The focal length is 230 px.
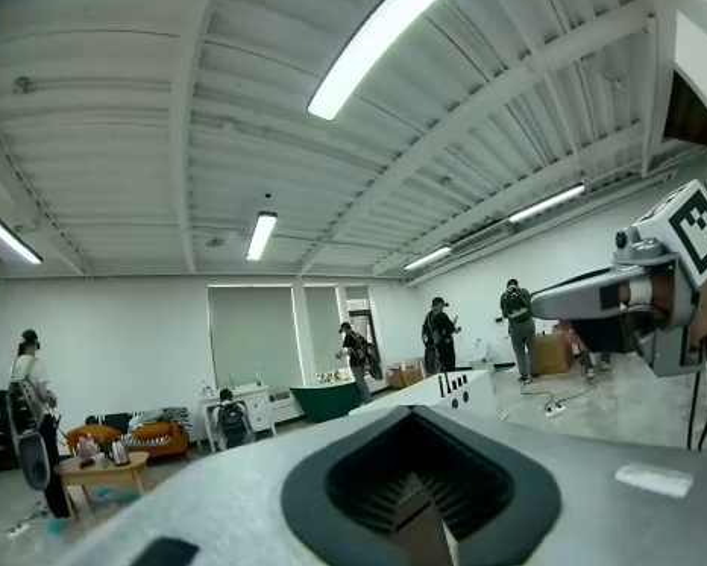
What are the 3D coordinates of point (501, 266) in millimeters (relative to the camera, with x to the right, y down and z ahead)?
(3023, -382, 4076)

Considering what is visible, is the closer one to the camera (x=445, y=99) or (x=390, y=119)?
(x=445, y=99)

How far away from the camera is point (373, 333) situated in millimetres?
5279

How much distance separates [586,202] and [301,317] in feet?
19.025

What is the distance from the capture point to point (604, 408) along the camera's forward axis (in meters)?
1.151

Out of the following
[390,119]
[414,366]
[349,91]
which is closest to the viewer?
[349,91]

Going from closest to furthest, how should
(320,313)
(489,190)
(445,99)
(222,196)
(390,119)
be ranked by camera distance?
(445,99), (390,119), (222,196), (489,190), (320,313)

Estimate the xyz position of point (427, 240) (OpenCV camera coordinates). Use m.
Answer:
(1.358, -0.817, 4.103)

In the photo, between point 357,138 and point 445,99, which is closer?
point 445,99

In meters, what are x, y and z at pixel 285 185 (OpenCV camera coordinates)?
(-0.753, -1.041, 2.426)

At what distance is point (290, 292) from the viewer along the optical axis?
4765mm

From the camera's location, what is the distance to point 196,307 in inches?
147.01

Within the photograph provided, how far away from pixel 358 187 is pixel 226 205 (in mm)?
1540

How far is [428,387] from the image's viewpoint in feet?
7.364

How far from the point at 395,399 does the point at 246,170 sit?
2665 millimetres

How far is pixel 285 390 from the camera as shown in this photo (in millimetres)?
4135

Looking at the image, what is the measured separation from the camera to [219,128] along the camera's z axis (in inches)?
62.30

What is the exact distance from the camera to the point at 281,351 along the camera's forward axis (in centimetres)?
432.8

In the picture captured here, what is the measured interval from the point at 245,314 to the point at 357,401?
8.453 ft

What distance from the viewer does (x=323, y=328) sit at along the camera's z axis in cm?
486.2

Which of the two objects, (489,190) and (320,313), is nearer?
(489,190)

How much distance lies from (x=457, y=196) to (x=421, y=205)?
54.3 cm

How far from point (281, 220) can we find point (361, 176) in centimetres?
126.4
